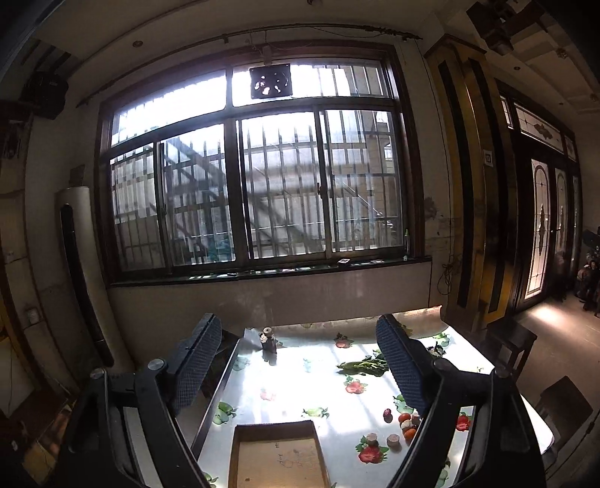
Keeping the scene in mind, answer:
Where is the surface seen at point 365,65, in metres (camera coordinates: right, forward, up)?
(0.530, 1.336, 1.503)

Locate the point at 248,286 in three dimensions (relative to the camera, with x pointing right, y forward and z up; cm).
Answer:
(-34.1, 151.1, -22.5)

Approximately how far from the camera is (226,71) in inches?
51.63

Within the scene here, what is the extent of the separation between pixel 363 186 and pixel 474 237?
0.880 metres

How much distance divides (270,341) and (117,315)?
1.668m

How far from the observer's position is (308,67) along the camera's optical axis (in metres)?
1.341

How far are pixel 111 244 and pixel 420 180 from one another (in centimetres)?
256.1

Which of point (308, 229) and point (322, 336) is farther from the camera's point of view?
point (308, 229)

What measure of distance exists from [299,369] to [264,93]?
1691 mm

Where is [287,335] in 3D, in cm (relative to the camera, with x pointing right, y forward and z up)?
(-5.0, 92.0, -34.4)

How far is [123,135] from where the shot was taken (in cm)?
142.9

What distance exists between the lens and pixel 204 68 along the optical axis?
1284 millimetres

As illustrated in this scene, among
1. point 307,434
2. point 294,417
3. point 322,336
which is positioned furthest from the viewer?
point 322,336

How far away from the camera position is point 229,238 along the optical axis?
161.5 centimetres

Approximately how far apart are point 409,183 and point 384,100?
0.666 meters

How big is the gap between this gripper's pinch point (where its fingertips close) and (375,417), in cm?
56.9

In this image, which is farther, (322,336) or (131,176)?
(131,176)

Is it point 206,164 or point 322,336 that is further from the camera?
point 206,164

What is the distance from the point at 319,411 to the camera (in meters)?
0.533

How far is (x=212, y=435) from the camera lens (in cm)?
42.4

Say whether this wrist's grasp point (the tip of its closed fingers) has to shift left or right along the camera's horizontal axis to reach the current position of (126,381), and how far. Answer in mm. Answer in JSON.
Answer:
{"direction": "left", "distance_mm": 66}

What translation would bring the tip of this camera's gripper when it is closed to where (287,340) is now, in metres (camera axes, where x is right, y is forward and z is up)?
(-0.046, 0.779, -0.329)

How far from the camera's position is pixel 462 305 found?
1.408 meters

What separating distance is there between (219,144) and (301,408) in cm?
164.2

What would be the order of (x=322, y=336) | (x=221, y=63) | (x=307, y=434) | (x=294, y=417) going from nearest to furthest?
(x=307, y=434), (x=294, y=417), (x=322, y=336), (x=221, y=63)

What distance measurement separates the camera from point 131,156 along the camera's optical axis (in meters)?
1.445

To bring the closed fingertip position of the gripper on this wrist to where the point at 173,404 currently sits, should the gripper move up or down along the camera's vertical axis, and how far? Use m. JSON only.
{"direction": "down", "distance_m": 0.020}
